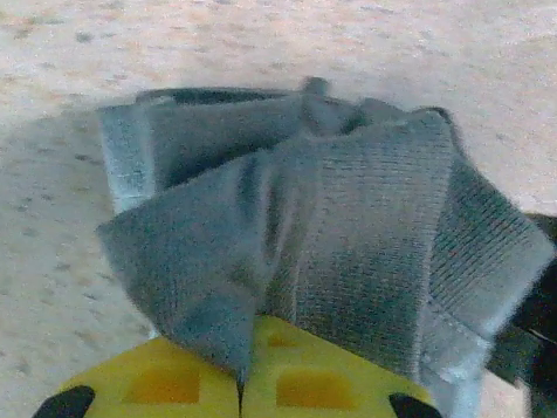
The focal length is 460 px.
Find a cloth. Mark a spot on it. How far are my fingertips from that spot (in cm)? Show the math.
Where the fingertips would meet: pixel (240, 342), depth: about 9.3 cm
Cloth: pixel (336, 217), depth: about 9.3 cm
Ahead = object depth - fingertip depth = 9.3 - 9.3 = 0.0 cm
Right of the fingertips: about 2.0 cm
Down from the fingertips: about -2.6 cm
Straight-line distance = sqrt(ahead^2 + right^2 + down^2) = sqrt(0.0^2 + 2.0^2 + (-2.6)^2) = 3.3 cm
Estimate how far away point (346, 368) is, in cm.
7.0
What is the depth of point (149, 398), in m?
0.071
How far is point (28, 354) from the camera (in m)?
0.121
